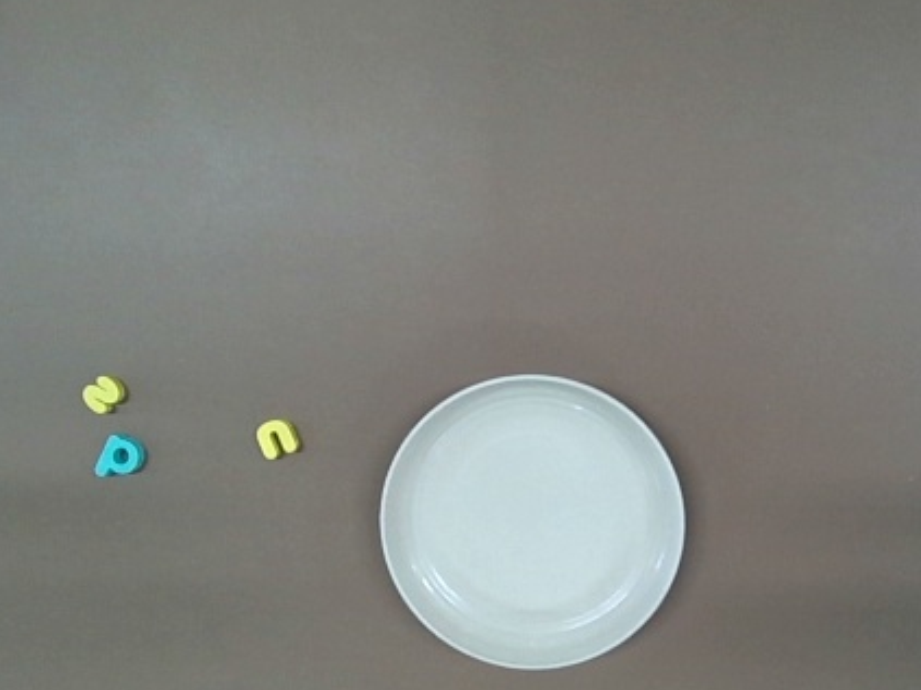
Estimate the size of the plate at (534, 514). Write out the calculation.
Real size ≈ 19.9 cm
Edge pixels: (382, 521), (684, 521)
Size in the image = 684 − 382 = 302 px
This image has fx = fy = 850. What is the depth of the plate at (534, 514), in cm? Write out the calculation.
Distance from the camera = focal length × real size / size in the image = 850 × 19.9 / 302 = 56.0 cm
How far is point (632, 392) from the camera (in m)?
0.557
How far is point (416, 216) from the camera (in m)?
0.543
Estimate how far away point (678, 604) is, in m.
0.580
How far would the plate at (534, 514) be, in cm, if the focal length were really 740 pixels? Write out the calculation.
Distance from the camera = focal length × real size / size in the image = 740 × 19.9 / 302 = 48.8 cm
